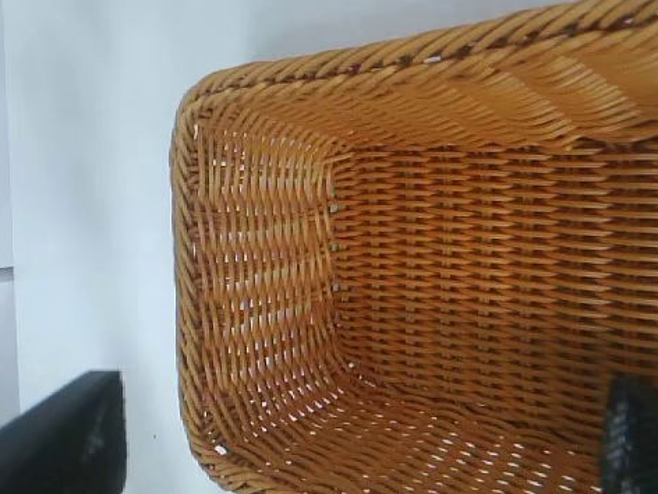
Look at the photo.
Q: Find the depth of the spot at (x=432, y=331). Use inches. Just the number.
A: 13.3
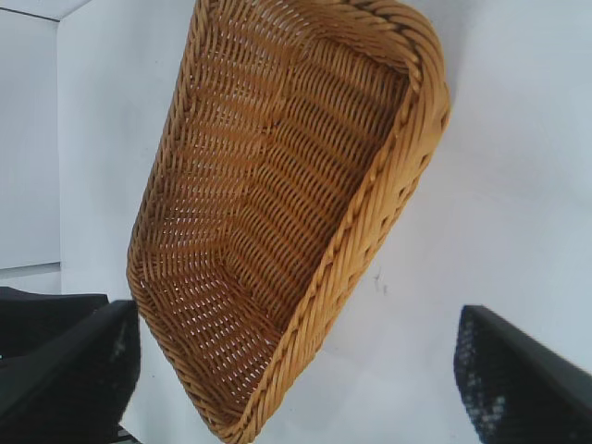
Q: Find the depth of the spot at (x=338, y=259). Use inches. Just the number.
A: 9.6
